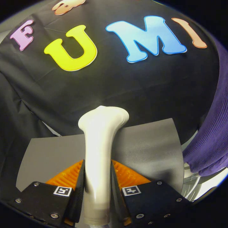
Operator: Next, the distance between the grey board near <151, 149> and the spot at <77, 106>.
Robot: 63.6 cm.
Operator: Of the two, the spot at <77, 106> and the grey board near <151, 149>, which is closest to the camera?
Robot: The grey board near <151, 149>.
Operator: How much extra distance from the camera does the spot at <22, 57> have compared with the spot at <38, 155>?
Robot: 12.5 cm.
Operator: How much more depth does the spot at <87, 56> have than the spot at <144, 180>?
Robot: 39.9 cm.
